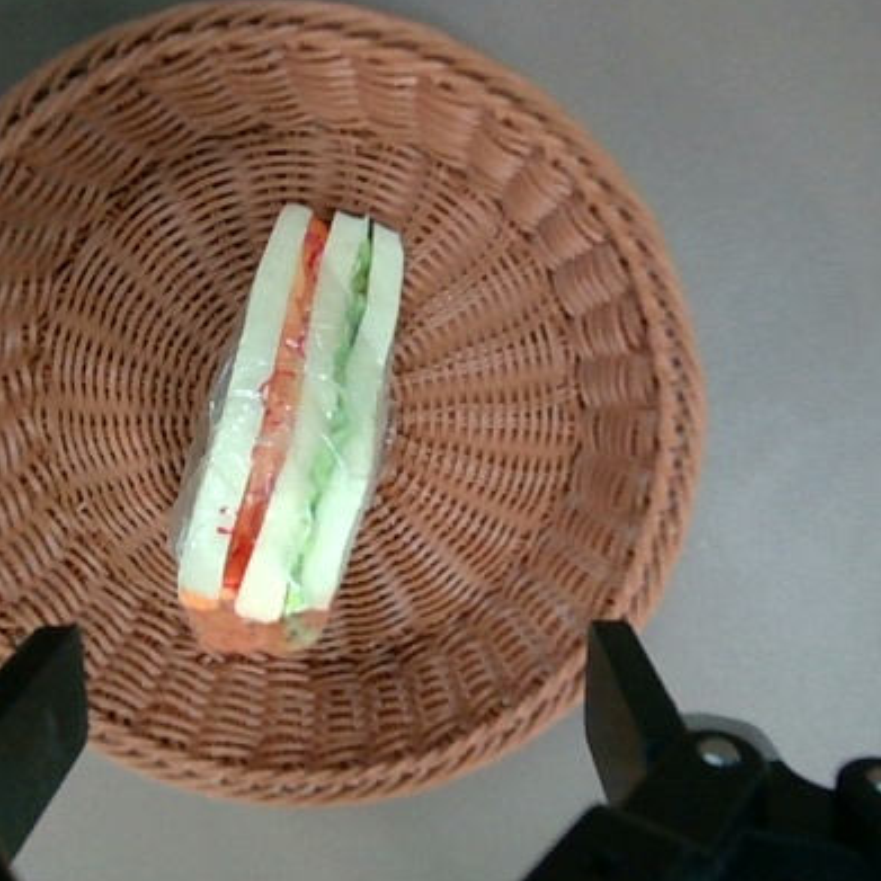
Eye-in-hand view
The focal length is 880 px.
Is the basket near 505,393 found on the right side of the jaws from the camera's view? Yes
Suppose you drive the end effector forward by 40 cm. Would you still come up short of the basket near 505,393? No
